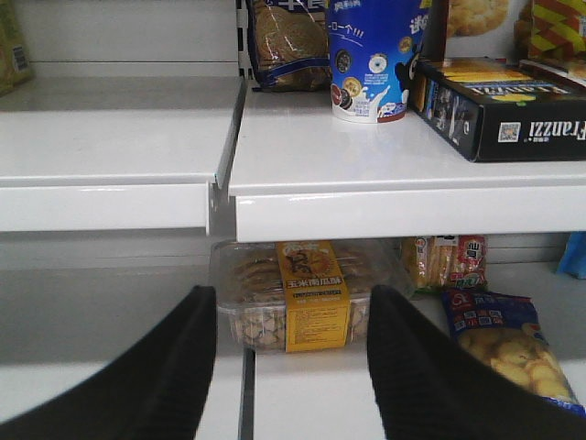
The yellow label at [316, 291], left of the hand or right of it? right
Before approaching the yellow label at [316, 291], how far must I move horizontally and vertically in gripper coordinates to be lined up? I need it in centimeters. right: 3.0 cm, down: 20.2 cm
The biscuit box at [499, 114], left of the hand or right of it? right
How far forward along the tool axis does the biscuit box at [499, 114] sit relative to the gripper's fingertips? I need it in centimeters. about 18.8 cm
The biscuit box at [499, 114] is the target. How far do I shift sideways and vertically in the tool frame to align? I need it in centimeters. right: 13.2 cm, up: 2.1 cm
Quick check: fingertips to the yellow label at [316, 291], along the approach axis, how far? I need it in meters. about 0.339 m
